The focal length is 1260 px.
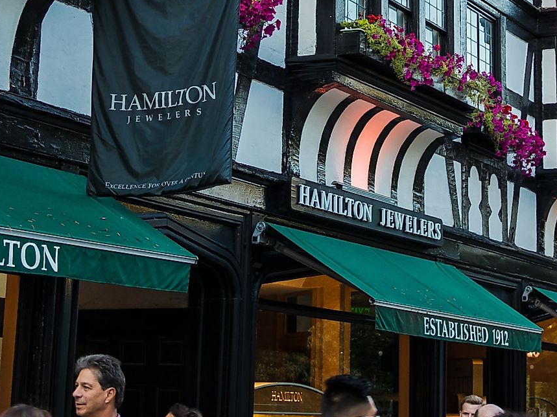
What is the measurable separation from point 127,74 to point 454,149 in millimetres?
7898

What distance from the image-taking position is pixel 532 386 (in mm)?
20022

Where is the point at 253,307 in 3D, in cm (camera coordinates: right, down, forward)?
(-26, 101, 1300)

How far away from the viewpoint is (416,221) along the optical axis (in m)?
15.3

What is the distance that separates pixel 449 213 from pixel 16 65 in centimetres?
803

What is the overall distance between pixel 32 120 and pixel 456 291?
6.32 m

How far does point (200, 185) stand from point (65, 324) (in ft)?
6.57

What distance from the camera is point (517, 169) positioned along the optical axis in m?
18.6

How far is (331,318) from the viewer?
15.1 m

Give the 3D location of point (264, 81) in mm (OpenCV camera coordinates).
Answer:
(-152, -1339, 13236)

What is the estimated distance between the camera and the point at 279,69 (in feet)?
44.2

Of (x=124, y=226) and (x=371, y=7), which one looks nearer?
(x=124, y=226)

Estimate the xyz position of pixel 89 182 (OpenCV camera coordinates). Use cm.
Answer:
(-154, -22, 1020)

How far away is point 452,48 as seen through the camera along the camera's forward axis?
1575cm

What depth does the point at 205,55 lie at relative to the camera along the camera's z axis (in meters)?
9.64

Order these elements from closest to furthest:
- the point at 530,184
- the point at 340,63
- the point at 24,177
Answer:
the point at 24,177, the point at 340,63, the point at 530,184

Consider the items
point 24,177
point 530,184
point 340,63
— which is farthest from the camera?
point 530,184

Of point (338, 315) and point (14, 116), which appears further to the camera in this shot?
point (338, 315)

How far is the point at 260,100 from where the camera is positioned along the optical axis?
13.2m

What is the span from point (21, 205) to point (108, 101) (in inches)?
53.8

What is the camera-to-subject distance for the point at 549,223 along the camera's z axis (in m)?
19.8

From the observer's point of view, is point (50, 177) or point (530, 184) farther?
point (530, 184)

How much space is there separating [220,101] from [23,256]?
1.96 metres
